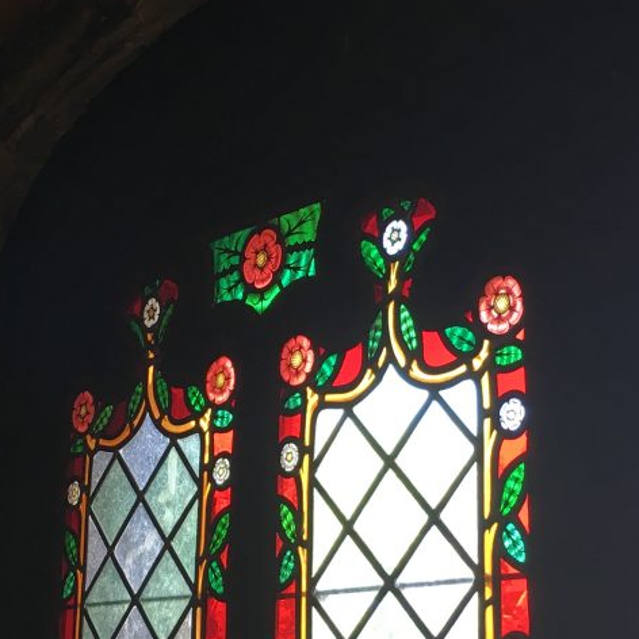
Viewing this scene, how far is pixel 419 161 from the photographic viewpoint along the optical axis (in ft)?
10.4

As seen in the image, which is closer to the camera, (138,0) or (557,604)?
(557,604)

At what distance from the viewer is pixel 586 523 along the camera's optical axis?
2651 millimetres

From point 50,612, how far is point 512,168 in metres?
1.82

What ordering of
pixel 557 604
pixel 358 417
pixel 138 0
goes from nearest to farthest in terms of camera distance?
pixel 557 604, pixel 358 417, pixel 138 0

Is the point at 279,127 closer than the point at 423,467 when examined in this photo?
No

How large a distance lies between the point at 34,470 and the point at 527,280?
1.77m

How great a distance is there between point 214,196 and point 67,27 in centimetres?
69

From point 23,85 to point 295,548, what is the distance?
1.64m

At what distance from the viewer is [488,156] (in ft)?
9.94

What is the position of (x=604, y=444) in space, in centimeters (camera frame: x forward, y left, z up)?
(266, -53, -24)

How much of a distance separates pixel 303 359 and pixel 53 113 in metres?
1.27

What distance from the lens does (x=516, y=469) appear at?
280 cm

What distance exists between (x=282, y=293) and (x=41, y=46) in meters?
1.12

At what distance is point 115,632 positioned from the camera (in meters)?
3.63

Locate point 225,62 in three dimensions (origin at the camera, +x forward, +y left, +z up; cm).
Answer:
(376, 25, 68)

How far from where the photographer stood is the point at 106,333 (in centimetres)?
388

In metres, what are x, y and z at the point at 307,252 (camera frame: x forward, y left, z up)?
(3.37, 0.03, 0.16)

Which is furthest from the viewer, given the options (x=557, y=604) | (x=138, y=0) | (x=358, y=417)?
(x=138, y=0)

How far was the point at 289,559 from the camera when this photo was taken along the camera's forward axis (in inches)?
126

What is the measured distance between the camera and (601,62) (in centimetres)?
286

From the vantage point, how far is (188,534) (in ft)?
11.5
